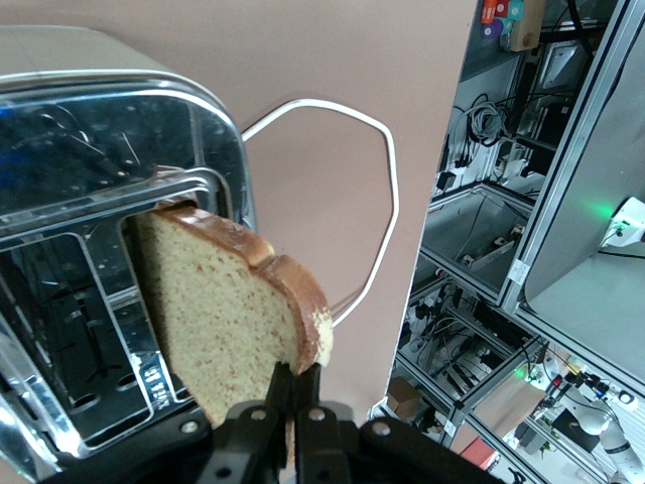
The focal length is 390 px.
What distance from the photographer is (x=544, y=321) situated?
1300 millimetres

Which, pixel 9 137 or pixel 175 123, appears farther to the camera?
pixel 175 123

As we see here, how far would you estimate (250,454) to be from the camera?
0.092 m

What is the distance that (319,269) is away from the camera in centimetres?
56.5

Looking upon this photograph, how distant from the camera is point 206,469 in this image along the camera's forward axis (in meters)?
0.087

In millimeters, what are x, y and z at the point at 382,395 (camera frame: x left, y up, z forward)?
(-139, -368, 942)

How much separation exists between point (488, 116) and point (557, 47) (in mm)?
508

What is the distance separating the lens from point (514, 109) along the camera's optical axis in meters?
1.923

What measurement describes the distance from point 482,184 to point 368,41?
72.56 inches

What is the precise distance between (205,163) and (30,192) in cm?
6.9

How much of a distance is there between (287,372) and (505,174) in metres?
2.343

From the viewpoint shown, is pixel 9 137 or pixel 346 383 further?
pixel 346 383

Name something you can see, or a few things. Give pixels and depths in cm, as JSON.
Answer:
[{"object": "bread", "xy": [223, 314], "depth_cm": 16.7}]

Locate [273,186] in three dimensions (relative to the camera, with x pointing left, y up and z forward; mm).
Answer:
(59, 66, 445)

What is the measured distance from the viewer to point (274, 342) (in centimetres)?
15.0

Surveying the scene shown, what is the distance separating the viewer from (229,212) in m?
0.206

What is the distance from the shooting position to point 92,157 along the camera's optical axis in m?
0.153

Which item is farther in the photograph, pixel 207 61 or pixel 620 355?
pixel 620 355
